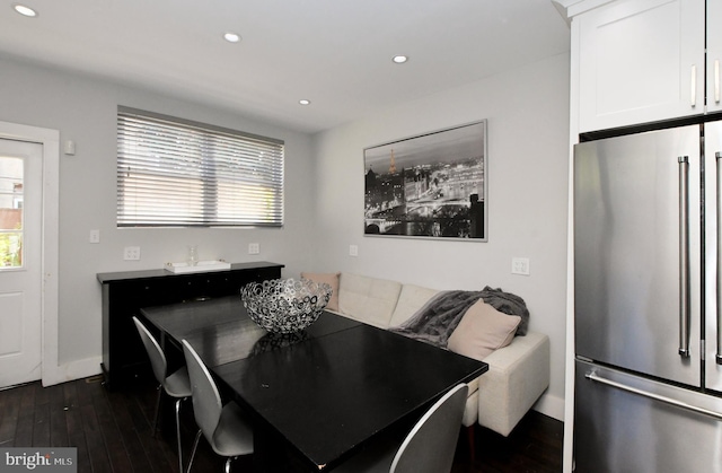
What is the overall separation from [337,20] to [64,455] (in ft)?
9.87

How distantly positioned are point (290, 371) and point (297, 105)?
2.81m

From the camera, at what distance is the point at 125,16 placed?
1985 mm

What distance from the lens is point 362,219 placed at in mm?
3838

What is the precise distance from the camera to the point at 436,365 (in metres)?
1.43

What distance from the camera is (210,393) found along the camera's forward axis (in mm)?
1295

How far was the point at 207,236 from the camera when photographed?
3576mm

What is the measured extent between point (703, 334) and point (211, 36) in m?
3.00

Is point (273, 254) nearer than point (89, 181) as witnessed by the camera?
No

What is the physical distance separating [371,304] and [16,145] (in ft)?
10.7

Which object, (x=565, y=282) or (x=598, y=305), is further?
(x=565, y=282)

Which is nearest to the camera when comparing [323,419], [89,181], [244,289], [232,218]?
[323,419]

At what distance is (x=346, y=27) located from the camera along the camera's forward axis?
2078 millimetres

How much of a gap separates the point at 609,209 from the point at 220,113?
141 inches

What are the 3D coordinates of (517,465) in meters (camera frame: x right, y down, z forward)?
(0.89, 1.30, 1.91)

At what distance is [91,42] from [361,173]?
247 centimetres

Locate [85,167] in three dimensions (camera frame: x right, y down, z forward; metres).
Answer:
(-2.38, -0.59, 2.90)

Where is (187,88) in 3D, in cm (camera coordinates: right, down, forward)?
(-157, -134, 304)

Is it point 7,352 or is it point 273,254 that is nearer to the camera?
point 7,352

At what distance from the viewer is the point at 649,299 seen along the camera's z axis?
4.72 feet

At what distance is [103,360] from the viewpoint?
2.97 metres

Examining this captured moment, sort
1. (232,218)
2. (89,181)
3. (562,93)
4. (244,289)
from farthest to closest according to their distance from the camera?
1. (232,218)
2. (89,181)
3. (562,93)
4. (244,289)

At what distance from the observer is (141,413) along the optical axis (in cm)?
239
